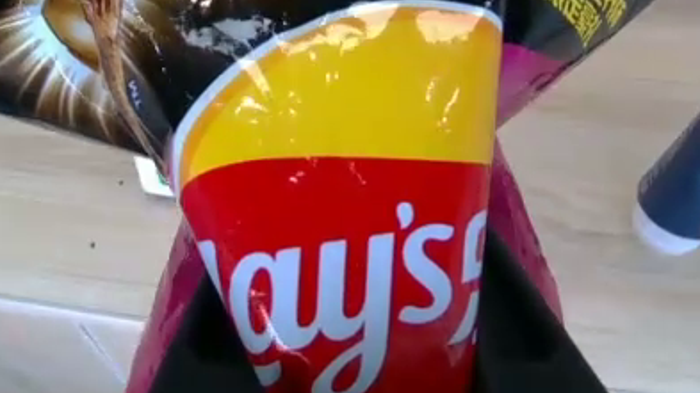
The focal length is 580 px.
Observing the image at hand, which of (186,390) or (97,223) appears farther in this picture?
(97,223)

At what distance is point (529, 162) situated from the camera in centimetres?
45.6

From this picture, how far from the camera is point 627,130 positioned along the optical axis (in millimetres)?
480

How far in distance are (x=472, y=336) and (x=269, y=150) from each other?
3.8 centimetres

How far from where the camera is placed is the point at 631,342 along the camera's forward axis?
0.375 m

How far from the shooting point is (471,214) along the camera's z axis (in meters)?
0.077

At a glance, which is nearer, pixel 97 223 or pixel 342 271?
pixel 342 271

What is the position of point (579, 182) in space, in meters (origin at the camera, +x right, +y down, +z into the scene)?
(0.170, -0.010, 0.447)

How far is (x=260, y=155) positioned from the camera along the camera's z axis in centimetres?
7.3

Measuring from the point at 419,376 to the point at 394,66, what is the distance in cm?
4.0

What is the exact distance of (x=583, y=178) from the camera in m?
0.449

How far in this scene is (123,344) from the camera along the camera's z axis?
0.402 meters

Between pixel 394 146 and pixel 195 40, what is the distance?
0.029 m

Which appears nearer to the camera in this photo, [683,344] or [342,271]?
[342,271]

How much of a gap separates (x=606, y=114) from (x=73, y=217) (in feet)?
1.385

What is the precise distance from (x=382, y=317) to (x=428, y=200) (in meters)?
0.016

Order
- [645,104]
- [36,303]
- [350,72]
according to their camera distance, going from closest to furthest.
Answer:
[350,72], [36,303], [645,104]

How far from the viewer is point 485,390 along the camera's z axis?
78 mm

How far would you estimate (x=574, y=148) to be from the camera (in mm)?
467

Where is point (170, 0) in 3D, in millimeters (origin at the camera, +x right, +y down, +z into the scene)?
(-24, -26, 77)

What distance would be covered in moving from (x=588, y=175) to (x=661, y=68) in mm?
149

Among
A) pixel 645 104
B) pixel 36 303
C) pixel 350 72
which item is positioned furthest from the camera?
pixel 645 104

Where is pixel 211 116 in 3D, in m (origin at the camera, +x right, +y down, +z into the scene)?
(-0.018, -0.010, 0.074)
